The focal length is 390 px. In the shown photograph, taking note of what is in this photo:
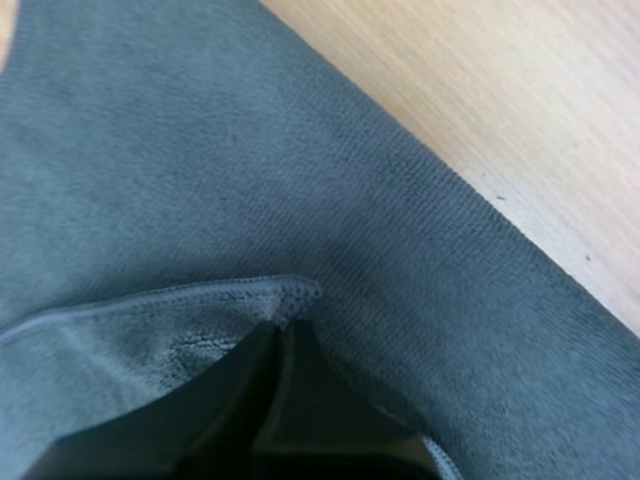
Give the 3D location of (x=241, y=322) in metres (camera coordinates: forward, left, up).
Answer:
(0.146, 0.032, -0.032)

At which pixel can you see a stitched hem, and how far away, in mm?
(181, 300), 151 mm

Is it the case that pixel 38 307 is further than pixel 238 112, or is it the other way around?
pixel 38 307

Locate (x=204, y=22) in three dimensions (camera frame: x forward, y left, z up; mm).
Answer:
(136, 43, 76)

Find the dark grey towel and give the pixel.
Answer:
(199, 150)

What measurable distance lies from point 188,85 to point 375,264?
0.307ft

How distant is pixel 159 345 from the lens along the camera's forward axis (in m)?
0.154

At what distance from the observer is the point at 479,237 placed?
13.0cm

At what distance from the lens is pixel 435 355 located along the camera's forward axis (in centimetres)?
13.9

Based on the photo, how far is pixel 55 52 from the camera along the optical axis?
14.7 centimetres

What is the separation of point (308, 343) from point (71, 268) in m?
0.113

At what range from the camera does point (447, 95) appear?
0.133m

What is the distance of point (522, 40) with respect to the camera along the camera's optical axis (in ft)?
0.417

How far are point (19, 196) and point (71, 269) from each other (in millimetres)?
37

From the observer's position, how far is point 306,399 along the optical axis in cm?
7.3

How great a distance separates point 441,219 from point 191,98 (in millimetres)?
99

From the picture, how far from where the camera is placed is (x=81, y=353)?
16.0 centimetres

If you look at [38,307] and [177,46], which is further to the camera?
[38,307]
